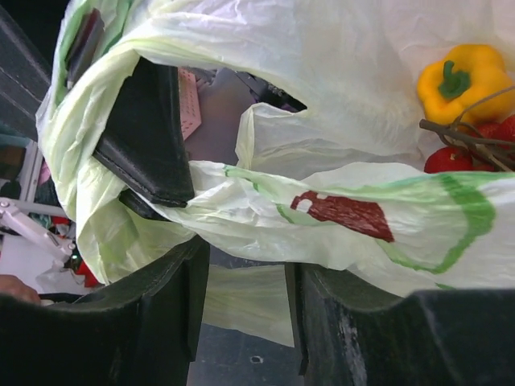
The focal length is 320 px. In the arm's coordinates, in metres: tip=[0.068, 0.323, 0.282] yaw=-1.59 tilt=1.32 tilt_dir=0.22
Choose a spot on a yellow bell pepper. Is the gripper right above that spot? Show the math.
Yellow bell pepper: pixel (471, 72)
Spot straight below the gripper: (246, 236)
Offset right in the picture ≈ 0.087 m
Offset up in the picture ≈ 0.161 m
Picture right, in the arm's axes = (cos(yaw), sin(yaw)) = (cos(-1.59), sin(-1.59)) = (-0.019, -1.000)
Picture up, in the arm's axes = (-sin(yaw), cos(yaw)) = (1.000, -0.019)
Move = offset right × picture right + offset up × picture up = 0.087 × (-0.019, -1.000) + 0.161 × (1.000, -0.019) = (0.159, -0.090) m
Goal = tip + move = (0.068, 0.323) + (0.159, -0.090) = (0.227, 0.233) m
Length of the move = √(0.159² + (-0.090)²) = 0.183 m
Lined up (within 0.02 m)? 0.183 ≥ 0.02, so no
